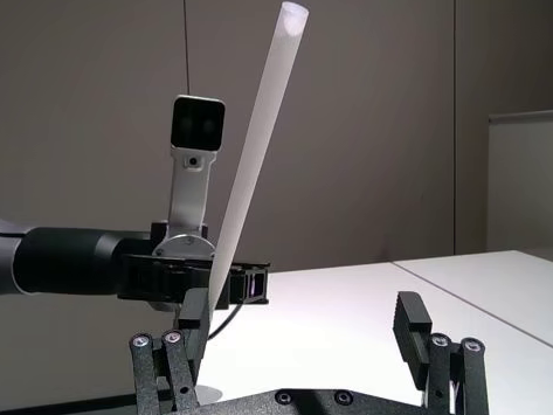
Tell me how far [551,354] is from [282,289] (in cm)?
44.4

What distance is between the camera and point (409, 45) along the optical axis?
5.577 ft

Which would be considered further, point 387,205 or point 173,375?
point 387,205

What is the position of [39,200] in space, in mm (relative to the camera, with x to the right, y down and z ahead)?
(-775, -24, 1491)

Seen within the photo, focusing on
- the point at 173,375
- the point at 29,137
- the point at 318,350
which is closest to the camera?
the point at 173,375

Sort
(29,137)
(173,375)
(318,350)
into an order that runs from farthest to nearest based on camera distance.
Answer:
(29,137)
(318,350)
(173,375)

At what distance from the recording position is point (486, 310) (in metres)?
0.750

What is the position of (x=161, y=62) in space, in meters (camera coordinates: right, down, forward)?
(-0.392, -0.497, 1.541)

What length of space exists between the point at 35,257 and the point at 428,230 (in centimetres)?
152.6

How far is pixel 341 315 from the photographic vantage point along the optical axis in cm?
73.7

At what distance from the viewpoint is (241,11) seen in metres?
1.572

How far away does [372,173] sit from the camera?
5.526 feet

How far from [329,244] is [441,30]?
931 millimetres

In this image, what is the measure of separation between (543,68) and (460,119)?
1.463 feet

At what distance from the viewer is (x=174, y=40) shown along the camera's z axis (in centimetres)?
154.4

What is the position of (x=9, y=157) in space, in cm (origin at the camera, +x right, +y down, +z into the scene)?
(-85.5, -16.2, 145.4)

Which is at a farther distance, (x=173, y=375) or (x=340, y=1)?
(x=340, y=1)

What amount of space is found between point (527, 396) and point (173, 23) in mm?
1467

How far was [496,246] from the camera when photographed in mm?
1417

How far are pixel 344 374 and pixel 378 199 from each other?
47.42 inches

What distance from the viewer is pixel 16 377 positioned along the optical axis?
1.585 metres

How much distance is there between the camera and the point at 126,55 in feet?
4.959
